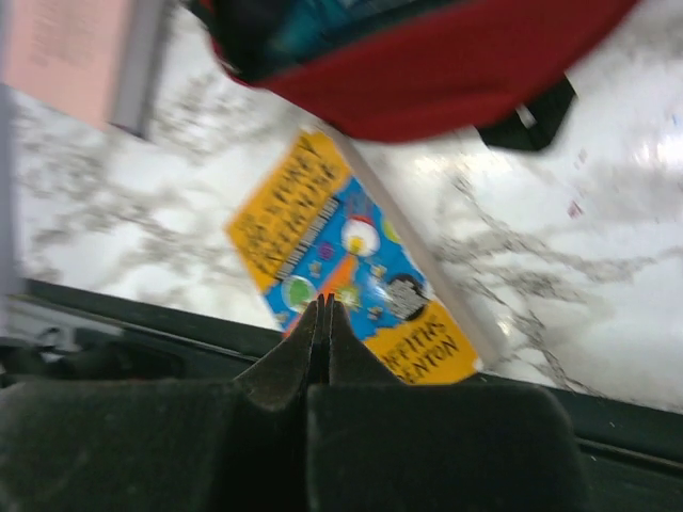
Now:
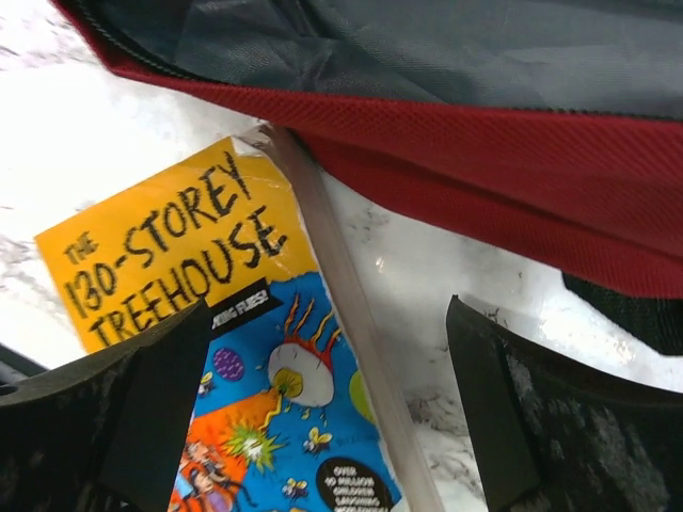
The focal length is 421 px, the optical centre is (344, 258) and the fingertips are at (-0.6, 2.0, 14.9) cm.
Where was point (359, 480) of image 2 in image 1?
[403, 286]
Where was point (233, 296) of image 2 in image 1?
[321, 210]
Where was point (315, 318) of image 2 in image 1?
[359, 201]
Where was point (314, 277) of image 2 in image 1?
[353, 180]
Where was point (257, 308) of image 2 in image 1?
[334, 211]
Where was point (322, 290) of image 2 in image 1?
[358, 184]
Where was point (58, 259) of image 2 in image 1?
[237, 234]
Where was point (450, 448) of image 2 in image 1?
[465, 271]
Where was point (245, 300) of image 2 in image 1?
[327, 210]
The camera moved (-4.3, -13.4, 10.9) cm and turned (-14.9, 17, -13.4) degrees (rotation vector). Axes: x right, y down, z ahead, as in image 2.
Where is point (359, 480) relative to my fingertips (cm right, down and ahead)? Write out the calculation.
Match in image 1: (403, 286)
Lens distortion: small
Without the rotation = (403, 286) rotated by (14.9, -17, 13.4) degrees = (282, 174)
Parallax in y = 174 - 480 = -306 px
Pixels from centre = 174 - 258 = -84 px
Depth = (focal length * move down - pixels from centre * move ahead) / parallax = (421 * (-13.4) - (-84) * 10.9) / (-306) = (-5641.4 - (-915.6)) / (-306) = -4725.8 / (-306) = 15.4 cm
Right of the camera = (x - centre x) * depth / focal length = (359 - 344) * 15.4 / 421 = 0.5 cm
Down from the camera = (y - centre y) * depth / focal length = (480 - 258) * 15.4 / 421 = 8.1 cm
From the fingertips = (right, down, depth) - fingertips = (0.5, 8.1, 15.4) - (-0.6, 2.0, 14.9) = (1.1, 6.1, 0.5) cm
If I closed now, would that point be between the fingertips? no
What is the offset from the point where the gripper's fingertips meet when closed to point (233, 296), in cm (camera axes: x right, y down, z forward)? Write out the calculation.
Match in image 1: (321, 210)
Lens distortion: small
Without the rotation = (321, 210) rotated by (14.9, -17, 13.4) degrees = (212, 66)
Parallax in y = 66 - 296 = -230 px
Pixels from centre = 66 - 258 = -192 px
Depth = (focal length * move down - pixels from centre * move ahead) / parallax = (421 * (-13.4) - (-192) * 10.9) / (-230) = (-5641.4 - (-2092.8)) / (-230) = -3548.6 / (-230) = 15.4 cm
Right of the camera = (x - centre x) * depth / focal length = (233 - 344) * 15.4 / 421 = -4.1 cm
Down from the camera = (y - centre y) * depth / focal length = (296 - 258) * 15.4 / 421 = 1.4 cm
From the fingertips = (right, down, depth) - fingertips = (-4.1, 1.4, 15.4) - (-0.6, 2.0, 14.9) = (-3.5, -0.6, 0.5) cm
If I closed now, would that point be between the fingertips? maybe
